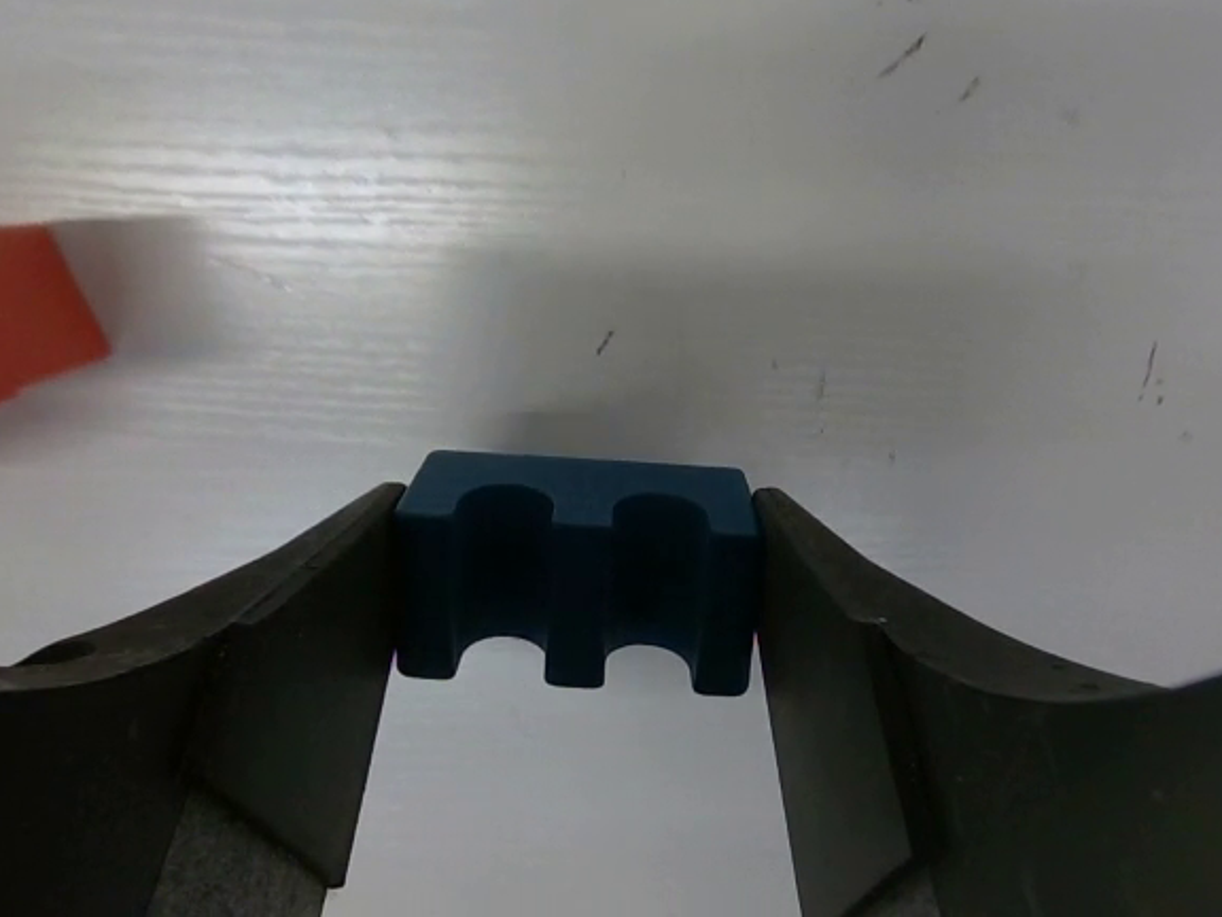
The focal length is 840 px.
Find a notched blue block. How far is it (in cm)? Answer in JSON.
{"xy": [580, 557], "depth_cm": 13.2}
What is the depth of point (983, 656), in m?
0.074
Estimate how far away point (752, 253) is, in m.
0.170
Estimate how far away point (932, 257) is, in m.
0.170
